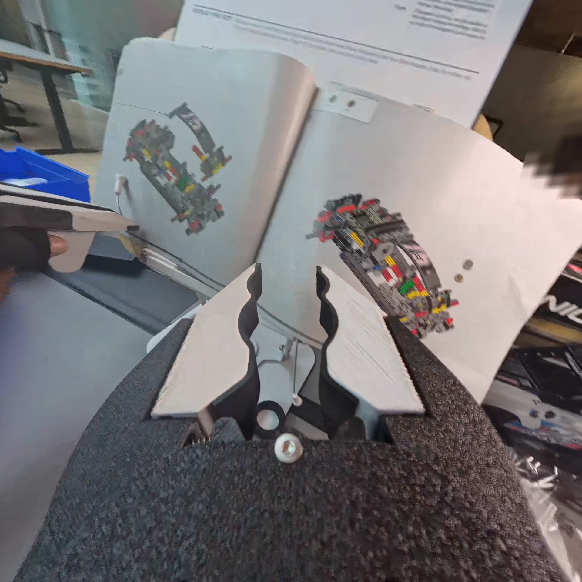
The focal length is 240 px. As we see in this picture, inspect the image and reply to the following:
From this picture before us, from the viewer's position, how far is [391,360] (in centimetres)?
7.7

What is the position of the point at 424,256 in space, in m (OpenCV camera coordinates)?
(0.109, -0.028, 0.199)

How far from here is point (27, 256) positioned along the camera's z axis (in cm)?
18.4

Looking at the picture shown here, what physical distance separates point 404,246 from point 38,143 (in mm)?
3915

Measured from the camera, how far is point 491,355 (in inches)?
7.83

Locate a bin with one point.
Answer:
[41,179]

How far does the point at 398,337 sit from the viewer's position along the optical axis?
0.085 m

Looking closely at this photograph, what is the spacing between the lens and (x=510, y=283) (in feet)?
0.627

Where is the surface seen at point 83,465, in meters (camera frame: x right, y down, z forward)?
(-0.044, 0.037, 0.052)

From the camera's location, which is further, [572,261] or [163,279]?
[163,279]

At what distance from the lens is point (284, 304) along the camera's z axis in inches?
8.84

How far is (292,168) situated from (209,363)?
18.7cm

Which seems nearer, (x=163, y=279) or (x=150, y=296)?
(x=150, y=296)

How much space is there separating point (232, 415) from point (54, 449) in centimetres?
31.7

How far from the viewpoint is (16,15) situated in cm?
382.5

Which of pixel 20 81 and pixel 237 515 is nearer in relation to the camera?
pixel 237 515

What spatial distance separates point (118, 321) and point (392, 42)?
0.467 metres

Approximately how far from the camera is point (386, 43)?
195mm
